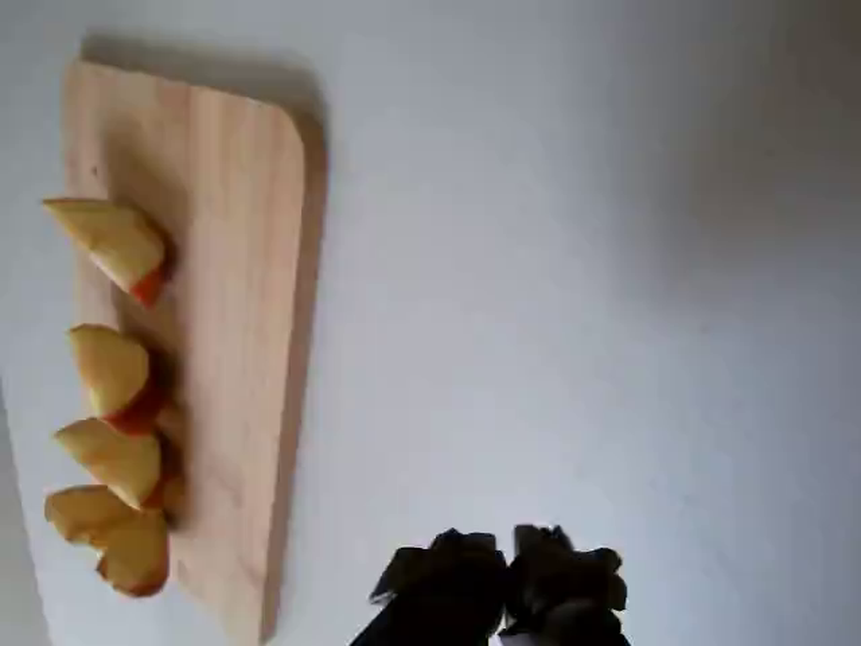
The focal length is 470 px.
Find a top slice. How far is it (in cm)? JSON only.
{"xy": [109, 237], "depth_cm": 18.1}
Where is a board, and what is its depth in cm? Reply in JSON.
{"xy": [249, 269], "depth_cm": 16.7}
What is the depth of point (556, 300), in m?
0.118
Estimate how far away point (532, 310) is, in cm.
12.2
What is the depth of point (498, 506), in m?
0.144
